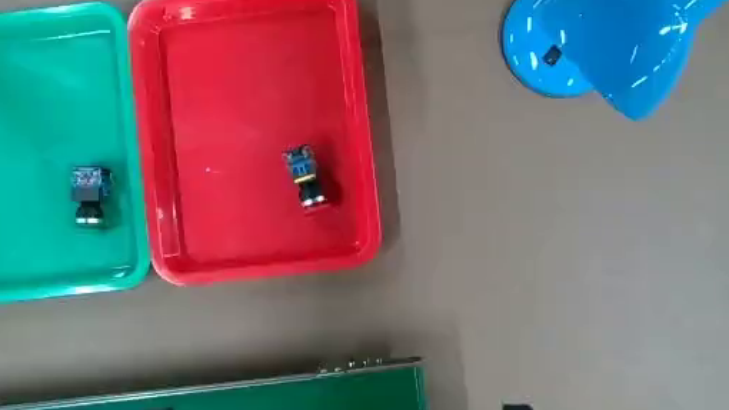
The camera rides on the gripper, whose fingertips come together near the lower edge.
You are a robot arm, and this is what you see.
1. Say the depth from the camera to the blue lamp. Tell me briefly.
Maybe 342 millimeters.
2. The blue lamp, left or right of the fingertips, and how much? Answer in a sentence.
My estimate is 154 millimeters to the right.
